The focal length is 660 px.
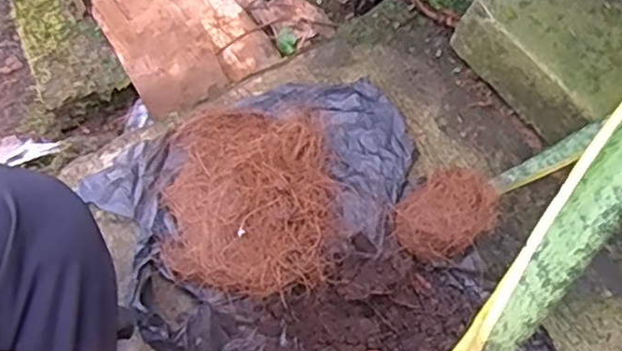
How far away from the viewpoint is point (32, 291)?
394 mm

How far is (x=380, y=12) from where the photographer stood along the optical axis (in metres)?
0.747

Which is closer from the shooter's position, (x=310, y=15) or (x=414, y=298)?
(x=414, y=298)

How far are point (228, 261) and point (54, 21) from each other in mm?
379

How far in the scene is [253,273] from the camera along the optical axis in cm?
56.2

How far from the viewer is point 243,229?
57.0 centimetres

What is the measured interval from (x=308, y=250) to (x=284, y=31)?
299mm

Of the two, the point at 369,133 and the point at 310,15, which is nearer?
the point at 369,133

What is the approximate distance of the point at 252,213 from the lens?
577 mm

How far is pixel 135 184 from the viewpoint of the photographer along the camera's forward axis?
65.0 centimetres

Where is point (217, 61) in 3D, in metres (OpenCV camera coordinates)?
(-0.104, -0.128, 0.733)

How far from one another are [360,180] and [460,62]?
0.589 feet

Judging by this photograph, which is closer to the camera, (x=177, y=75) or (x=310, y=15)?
(x=177, y=75)

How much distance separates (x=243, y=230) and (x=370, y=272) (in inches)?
4.89

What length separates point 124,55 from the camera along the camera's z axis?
0.723 m

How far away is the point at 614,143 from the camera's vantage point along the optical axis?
0.272 m

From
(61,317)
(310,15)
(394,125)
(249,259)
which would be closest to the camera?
(61,317)

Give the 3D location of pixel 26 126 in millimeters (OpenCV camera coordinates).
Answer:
(-329, -57, 759)

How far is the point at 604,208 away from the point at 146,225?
45.8cm

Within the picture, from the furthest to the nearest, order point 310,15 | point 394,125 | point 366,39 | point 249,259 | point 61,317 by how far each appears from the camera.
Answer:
point 310,15
point 366,39
point 394,125
point 249,259
point 61,317

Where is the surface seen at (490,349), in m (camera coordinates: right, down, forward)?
(0.082, 0.079, 0.299)

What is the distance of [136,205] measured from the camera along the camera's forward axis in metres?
0.646

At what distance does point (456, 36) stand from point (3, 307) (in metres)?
0.507
